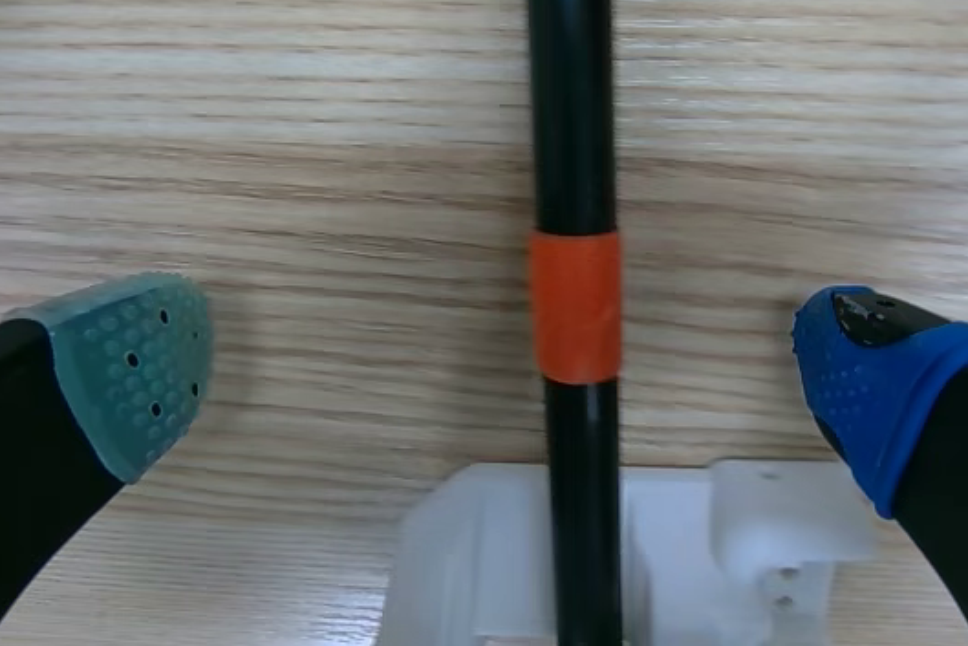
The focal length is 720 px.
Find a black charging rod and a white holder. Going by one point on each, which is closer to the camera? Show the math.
Black charging rod: pixel (571, 127), depth ≈ 9.2 cm
White holder: pixel (677, 584), depth ≈ 12.3 cm
Depths: 9.2 < 12.3
Answer: black charging rod
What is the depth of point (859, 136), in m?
0.117
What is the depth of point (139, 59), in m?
0.116
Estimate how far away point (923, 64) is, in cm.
11.2
